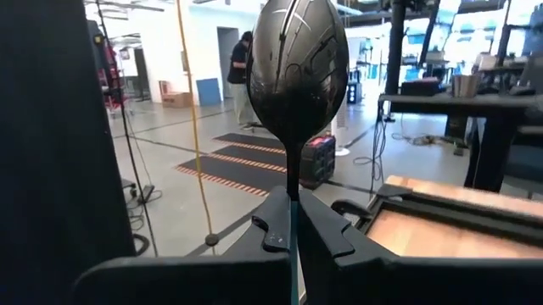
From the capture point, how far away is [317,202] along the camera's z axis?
90 millimetres

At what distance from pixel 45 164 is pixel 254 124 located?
3750mm

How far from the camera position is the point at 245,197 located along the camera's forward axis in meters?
2.361

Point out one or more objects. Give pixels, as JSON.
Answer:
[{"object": "person", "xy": [239, 69]}]

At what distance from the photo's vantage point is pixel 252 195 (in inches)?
94.68

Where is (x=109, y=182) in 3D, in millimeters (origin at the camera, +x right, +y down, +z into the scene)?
(-708, 118, 1172)

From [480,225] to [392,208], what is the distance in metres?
0.140

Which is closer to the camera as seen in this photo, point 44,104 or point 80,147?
point 44,104

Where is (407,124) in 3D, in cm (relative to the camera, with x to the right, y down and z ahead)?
(206.8, -48.1, 422.9)

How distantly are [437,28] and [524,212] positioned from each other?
2.146ft

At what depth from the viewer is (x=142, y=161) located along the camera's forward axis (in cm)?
323.6

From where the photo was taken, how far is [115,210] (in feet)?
3.990

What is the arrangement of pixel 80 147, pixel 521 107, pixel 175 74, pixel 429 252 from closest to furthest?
pixel 429 252
pixel 521 107
pixel 80 147
pixel 175 74

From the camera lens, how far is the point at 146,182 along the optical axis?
8.928 feet

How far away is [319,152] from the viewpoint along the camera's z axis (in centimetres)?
242.2

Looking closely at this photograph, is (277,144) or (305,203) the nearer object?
(305,203)

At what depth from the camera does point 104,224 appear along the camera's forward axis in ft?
3.860

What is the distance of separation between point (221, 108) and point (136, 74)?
66.32 inches
